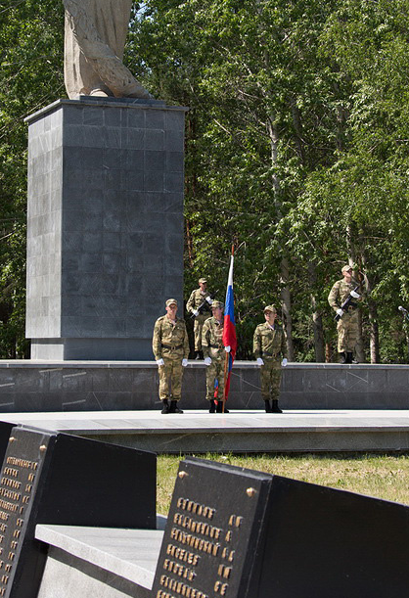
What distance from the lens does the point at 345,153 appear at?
1127 inches

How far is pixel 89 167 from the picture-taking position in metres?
17.8

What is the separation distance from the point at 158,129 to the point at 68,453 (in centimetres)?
1402

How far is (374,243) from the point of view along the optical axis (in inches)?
1231

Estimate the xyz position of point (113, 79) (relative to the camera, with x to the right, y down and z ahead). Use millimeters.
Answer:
(-1452, -3521, 18428)

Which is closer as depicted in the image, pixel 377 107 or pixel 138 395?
pixel 138 395

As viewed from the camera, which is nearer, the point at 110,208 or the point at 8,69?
the point at 110,208

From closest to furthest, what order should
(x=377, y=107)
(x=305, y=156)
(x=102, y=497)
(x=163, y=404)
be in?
(x=102, y=497), (x=163, y=404), (x=377, y=107), (x=305, y=156)

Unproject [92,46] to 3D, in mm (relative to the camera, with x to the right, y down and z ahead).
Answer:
(-1791, -4042, 18331)

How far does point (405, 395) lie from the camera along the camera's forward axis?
18.8 metres

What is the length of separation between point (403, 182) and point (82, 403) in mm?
11265

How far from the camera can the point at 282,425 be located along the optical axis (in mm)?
13146

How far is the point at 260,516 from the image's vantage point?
3.02 meters

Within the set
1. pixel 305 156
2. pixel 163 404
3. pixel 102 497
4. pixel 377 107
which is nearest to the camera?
pixel 102 497

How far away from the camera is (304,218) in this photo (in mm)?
28270

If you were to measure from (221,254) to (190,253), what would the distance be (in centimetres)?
167

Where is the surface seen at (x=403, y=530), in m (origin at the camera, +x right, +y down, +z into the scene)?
(0.55, 0.64, 3.28)

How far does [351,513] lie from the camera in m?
3.19

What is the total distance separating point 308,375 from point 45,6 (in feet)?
56.7

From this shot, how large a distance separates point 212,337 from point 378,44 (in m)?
14.2

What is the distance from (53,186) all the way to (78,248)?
1.16 meters

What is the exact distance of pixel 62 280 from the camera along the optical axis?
57.4 ft

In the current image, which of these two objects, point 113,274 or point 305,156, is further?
point 305,156
